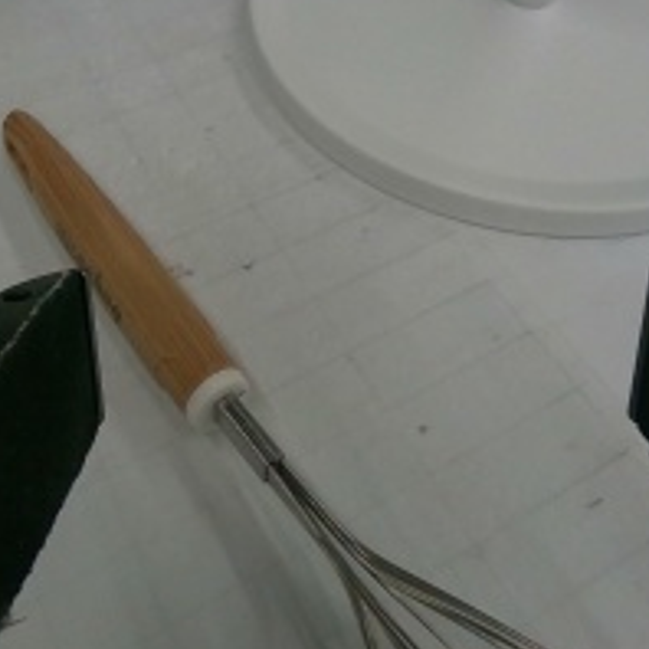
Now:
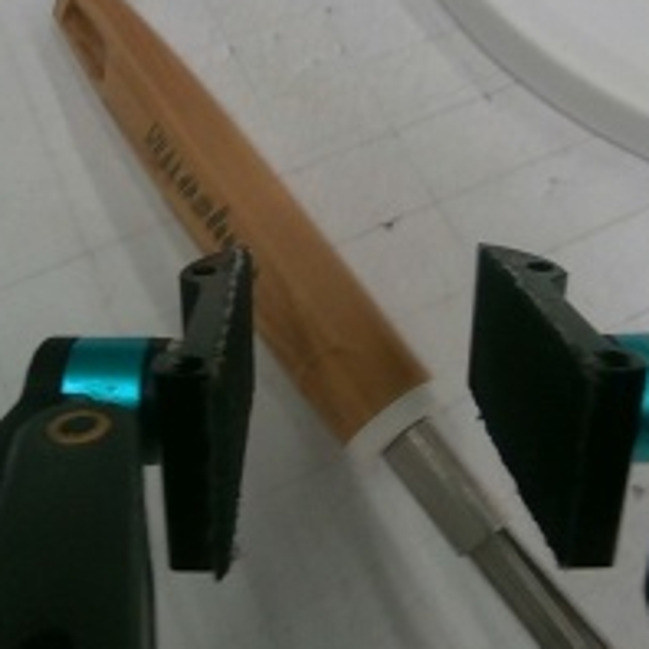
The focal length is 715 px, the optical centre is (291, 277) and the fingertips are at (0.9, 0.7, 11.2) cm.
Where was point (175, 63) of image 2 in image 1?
[73, 172]
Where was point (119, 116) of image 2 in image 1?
[43, 209]
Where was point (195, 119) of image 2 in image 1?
[78, 209]
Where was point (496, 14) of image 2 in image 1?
[319, 122]
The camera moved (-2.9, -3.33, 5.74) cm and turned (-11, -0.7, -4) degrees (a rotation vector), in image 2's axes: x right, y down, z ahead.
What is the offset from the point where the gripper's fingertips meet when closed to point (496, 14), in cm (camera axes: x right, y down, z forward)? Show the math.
Same point in image 1: (319, 122)
Lens distortion: small
Without the rotation = (319, 122) rotated by (11, 0.7, 4) degrees = (346, -27)
Shift in x = 346 - 496 = -150 px
Pixels from centre = 346 - 291 = 55 px
Depth = (focal length × move right - pixels from centre × move ahead) / shift = (715 × (-2.9) - 55 × 5.74) / (-150) = (-2073.5 - 315.7) / (-150) = -2389.2 / (-150) = 15.9 cm
Right of the camera = (x - centre x) × depth / focal length = (496 - 291) × 15.9 / 715 = 4.6 cm
Down from the camera = (y - centre y) × depth / focal length = (14 - 277) × 15.9 / 715 = -5.8 cm
Offset = (right, down, depth) - fingertips = (4.6, -5.8, 15.9) - (0.9, 0.7, 11.2) = (3.7, -6.5, 4.7) cm
Between the fingers? no
